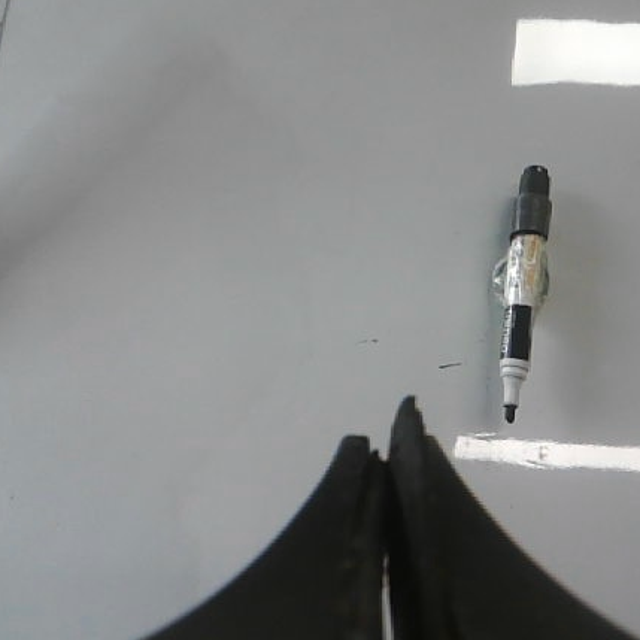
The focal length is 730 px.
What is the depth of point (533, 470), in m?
0.367
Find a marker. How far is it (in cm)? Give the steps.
Position in the image: (525, 281)
Edge pixels: (495, 293), (547, 295)
Size in pixels = √((547 - 495)² + (295 - 293)²) = 52 px
Real size ≈ 2.7 cm
Depth = focal length × real size / size in pixels = 730 × 2.7 / 52 = 37.9 cm
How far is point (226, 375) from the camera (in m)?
0.381
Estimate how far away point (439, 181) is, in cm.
40.9
